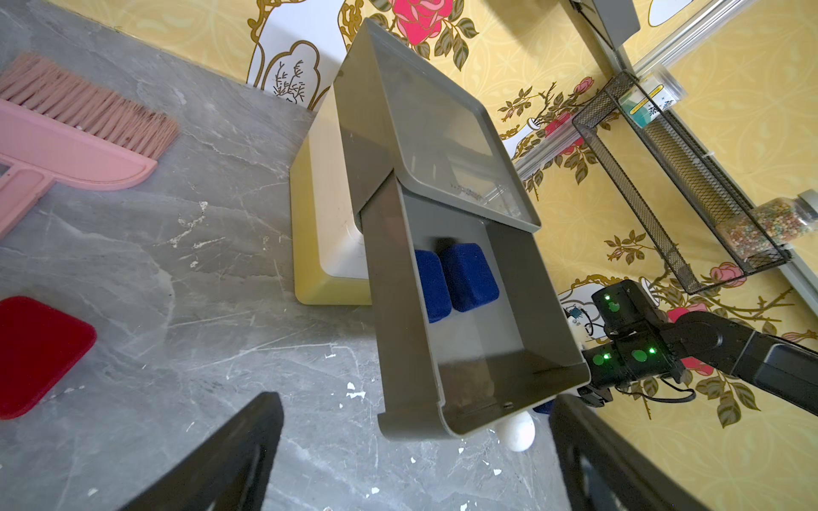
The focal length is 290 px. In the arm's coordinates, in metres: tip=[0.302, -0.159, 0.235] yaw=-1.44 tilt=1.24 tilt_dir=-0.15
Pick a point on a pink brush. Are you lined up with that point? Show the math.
Pink brush: at (81, 137)
Where the gripper would land if lowered vertically: (240, 459)
Offset right in the image: about -0.218 m
Offset up in the image: about 0.223 m
Image right, in the arm's axes = (cos(yaw), sin(yaw)) = (cos(-1.44), sin(-1.44)) = (0.130, -0.991)
Image up, in the arm's axes = (-sin(yaw), cos(yaw)) = (0.991, 0.130)
Move = offset right * image right + offset up * image up = -0.218 * (0.130, -0.991) + 0.223 * (0.991, 0.130) = (0.193, 0.245) m
Goal = tip + move = (0.302, -0.159) + (0.193, 0.245) = (0.495, 0.086) m
Distance to move = sqrt(0.193^2 + 0.245^2) = 0.312 m
Lined up (within 0.02 m)? 0.312 >= 0.02, so no
